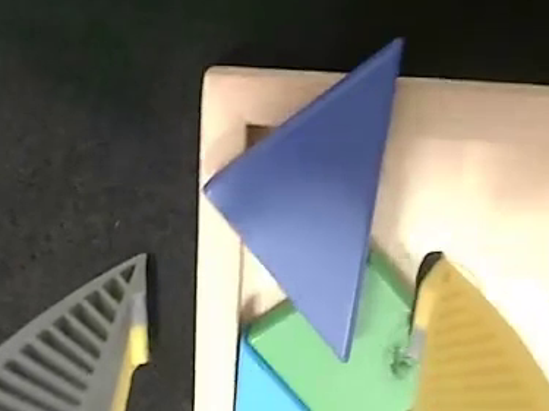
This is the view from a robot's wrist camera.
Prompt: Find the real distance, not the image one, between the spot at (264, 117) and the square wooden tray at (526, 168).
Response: The distance is about 5.1cm.

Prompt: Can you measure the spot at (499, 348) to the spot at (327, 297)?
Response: My estimate is 3.7cm.

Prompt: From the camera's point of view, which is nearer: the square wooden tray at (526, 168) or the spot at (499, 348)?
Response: The spot at (499, 348) is closer to the camera.

